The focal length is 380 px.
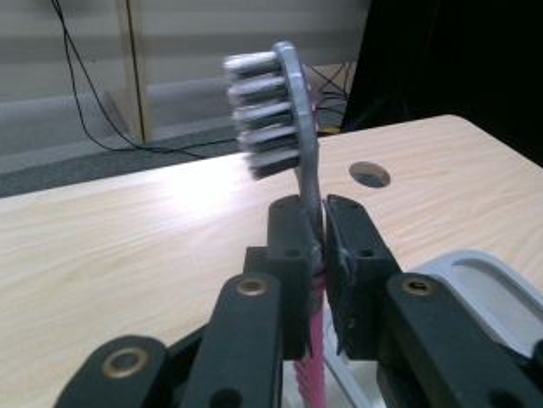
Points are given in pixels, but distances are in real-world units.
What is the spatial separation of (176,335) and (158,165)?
1292 millimetres

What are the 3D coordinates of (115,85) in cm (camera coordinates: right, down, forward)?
(-56.5, -42.8, 136.8)

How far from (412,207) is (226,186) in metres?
0.200

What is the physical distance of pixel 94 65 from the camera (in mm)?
1284

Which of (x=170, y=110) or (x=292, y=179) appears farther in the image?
(x=170, y=110)

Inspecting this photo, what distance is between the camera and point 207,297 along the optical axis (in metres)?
0.291

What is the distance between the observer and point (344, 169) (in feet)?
1.455

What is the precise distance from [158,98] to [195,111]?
171mm

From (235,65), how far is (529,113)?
1287mm

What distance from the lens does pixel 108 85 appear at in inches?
53.29

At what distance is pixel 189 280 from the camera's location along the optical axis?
300 millimetres

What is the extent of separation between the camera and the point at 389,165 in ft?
1.514

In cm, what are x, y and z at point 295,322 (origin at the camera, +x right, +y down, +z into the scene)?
(0.5, 2.5, 7.9)

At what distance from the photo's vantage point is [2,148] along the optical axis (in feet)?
4.647

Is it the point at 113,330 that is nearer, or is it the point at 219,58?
the point at 113,330

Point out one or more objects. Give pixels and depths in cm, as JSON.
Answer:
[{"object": "toothbrush", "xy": [297, 117], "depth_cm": 9.0}]

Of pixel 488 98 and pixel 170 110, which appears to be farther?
pixel 170 110

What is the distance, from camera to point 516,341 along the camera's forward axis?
162mm
